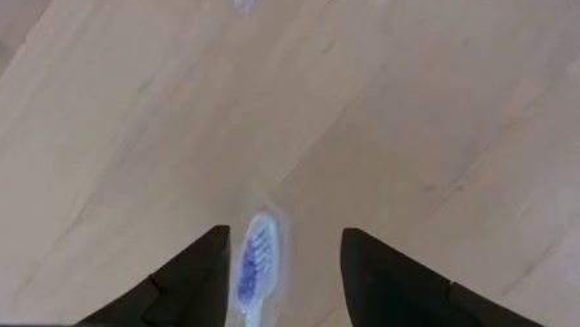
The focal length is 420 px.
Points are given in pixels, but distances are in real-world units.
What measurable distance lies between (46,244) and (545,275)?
190mm

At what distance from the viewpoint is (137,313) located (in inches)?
2.33

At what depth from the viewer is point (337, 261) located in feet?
0.53

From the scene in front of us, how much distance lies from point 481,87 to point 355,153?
47 mm

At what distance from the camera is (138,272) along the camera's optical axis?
153 mm

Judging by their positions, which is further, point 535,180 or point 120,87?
point 535,180

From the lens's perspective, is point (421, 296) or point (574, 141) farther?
point (574, 141)

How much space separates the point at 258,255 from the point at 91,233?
62 millimetres

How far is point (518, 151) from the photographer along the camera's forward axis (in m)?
0.16

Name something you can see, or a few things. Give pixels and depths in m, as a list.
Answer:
- wrapped brush [254, 284]: 0.159 m

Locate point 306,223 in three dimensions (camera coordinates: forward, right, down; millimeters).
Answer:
(156, 6, 22)

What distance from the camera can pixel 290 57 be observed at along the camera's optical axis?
14.0 cm

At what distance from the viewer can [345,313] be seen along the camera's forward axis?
0.17m

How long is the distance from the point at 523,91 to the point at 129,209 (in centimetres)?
14.3

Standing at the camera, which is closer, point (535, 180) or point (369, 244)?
point (369, 244)

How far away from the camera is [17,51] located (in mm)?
130

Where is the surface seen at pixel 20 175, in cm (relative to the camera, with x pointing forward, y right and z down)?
(13.9, -9.6, 0.4)

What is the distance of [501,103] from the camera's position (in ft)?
0.50
